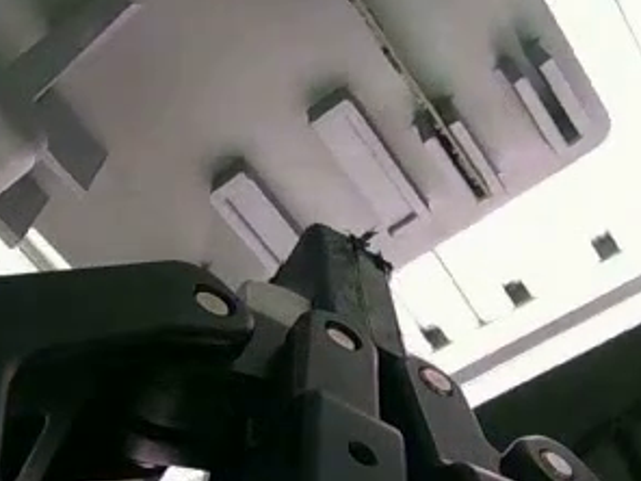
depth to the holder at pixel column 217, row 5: 30.9cm
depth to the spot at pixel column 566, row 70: 32.1cm
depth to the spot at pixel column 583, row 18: 32.2cm
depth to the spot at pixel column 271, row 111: 32.5cm
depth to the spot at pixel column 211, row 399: 10.8cm
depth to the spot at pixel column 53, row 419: 9.6cm
